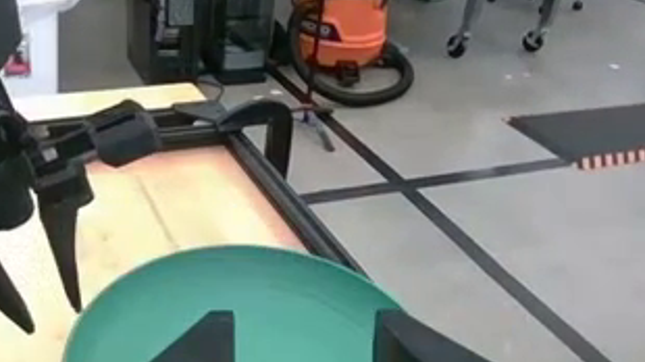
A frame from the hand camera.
the spot at x=254, y=57 distance to camera - 3.20 meters
the spot at x=7, y=236 distance from lens - 0.58 meters
depth excess of the spot at x=346, y=227 over the spot at x=34, y=313 - 1.76 meters
the spot at x=57, y=321 distance from viewpoint - 0.49 meters
